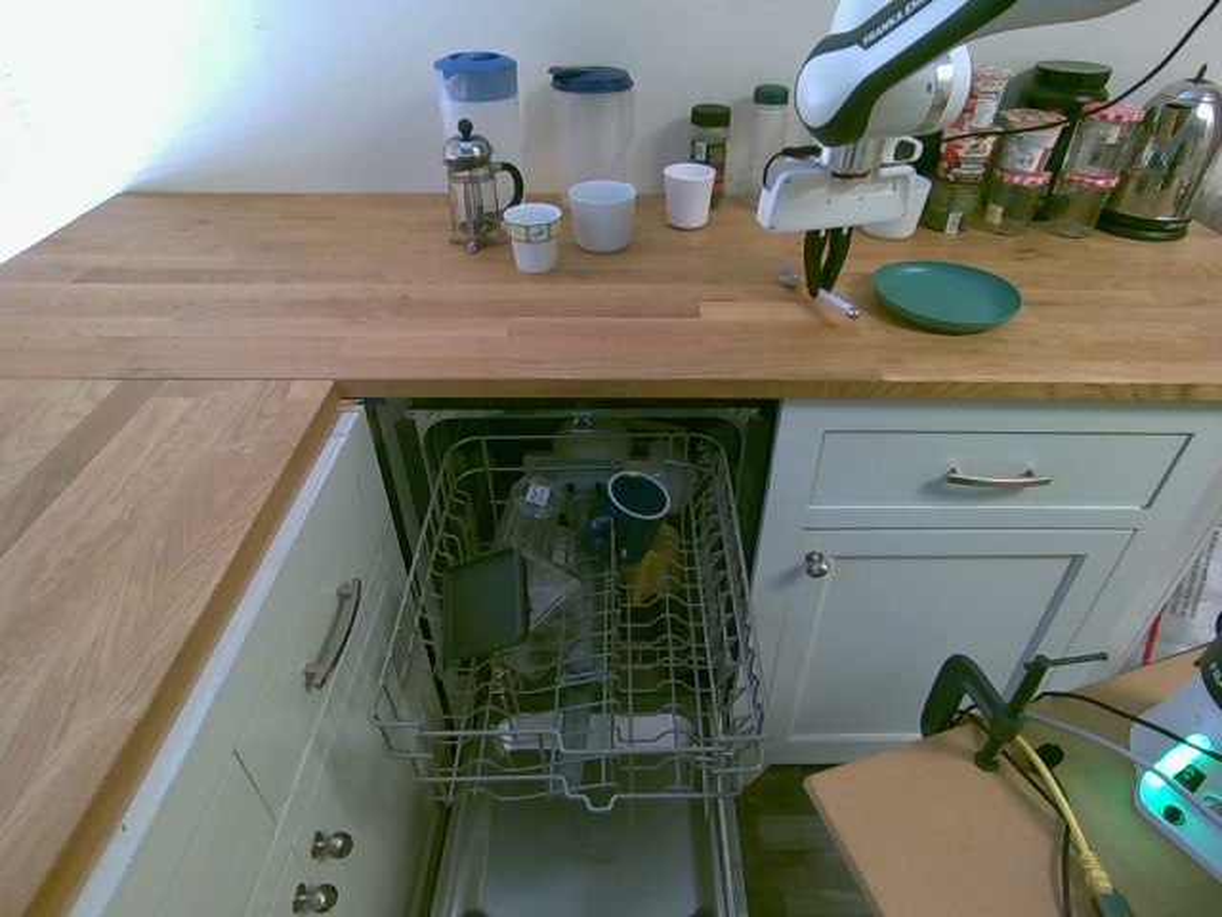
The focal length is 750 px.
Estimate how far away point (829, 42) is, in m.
0.71
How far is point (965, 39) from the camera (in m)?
0.61
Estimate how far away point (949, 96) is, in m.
0.74
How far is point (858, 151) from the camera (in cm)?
84.6
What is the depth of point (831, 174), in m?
0.88
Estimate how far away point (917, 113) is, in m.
0.74
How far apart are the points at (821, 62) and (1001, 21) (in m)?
0.17
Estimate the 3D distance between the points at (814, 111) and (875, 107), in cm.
5.7
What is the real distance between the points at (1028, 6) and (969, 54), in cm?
17.4
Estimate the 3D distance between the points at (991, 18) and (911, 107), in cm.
14.4
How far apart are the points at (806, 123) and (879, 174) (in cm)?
18.9
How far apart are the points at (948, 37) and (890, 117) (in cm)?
12.0
